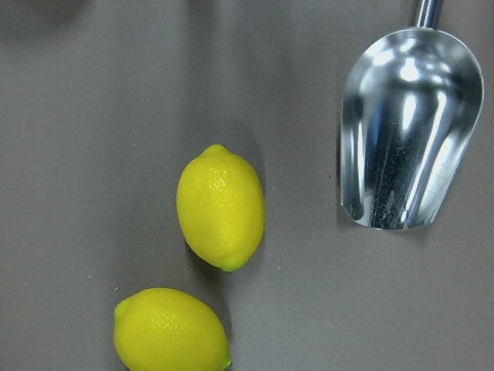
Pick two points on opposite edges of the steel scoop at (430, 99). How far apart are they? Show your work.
Actual size ≈ 9.3 cm
Edges: (354, 67), (476, 118)
Size in pixels = √((476 - 354)² + (118 - 67)²) = 132 px
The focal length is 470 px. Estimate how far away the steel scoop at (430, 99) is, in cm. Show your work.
Depth = focal length × actual size / size in pixels = 470 × 9.3 / 132 = 33.1 cm
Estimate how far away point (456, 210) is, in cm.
37.1
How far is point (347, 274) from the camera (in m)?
0.377
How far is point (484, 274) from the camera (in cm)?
36.8
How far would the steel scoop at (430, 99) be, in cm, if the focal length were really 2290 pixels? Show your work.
Depth = focal length × actual size / size in pixels = 2290 × 9.3 / 132 = 161.3 cm
